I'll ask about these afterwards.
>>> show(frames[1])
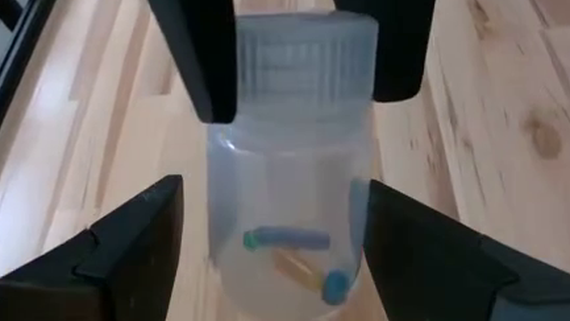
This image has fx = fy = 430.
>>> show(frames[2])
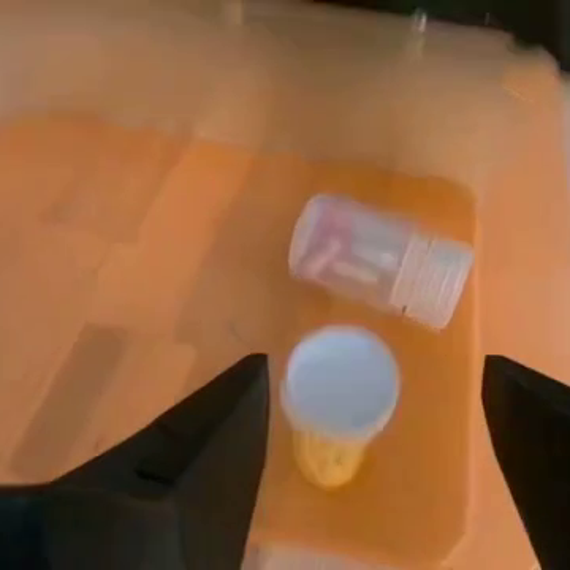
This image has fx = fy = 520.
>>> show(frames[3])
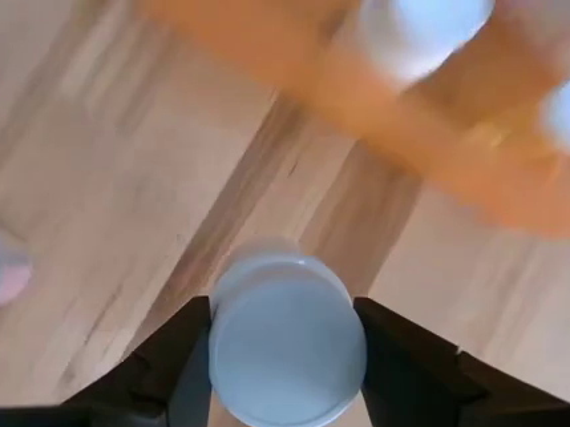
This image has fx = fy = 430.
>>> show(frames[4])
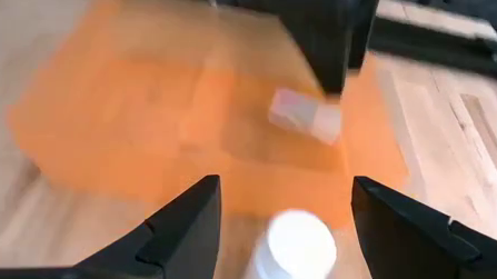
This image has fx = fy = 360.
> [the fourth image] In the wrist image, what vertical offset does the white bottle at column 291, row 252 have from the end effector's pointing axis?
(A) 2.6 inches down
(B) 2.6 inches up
(A) 2.6 inches down
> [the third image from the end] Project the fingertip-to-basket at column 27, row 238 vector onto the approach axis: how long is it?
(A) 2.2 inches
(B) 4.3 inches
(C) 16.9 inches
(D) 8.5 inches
(B) 4.3 inches
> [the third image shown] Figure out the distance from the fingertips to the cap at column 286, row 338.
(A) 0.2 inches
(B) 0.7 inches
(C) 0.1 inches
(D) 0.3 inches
(B) 0.7 inches
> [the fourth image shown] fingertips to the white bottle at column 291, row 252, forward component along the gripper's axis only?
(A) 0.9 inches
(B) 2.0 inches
(B) 2.0 inches
